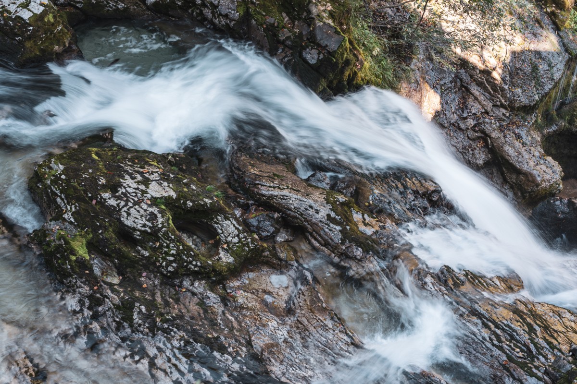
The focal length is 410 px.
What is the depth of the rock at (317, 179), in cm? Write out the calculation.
Edges: (305, 179), (329, 188)
Real span ≈ 39.1 cm
Span in pixels = √((329 - 305)² + (188 - 179)²) = 26 px
Distance = focal length × real span / span in pixels = 410 × 39.1 / 26 = 616.6 cm
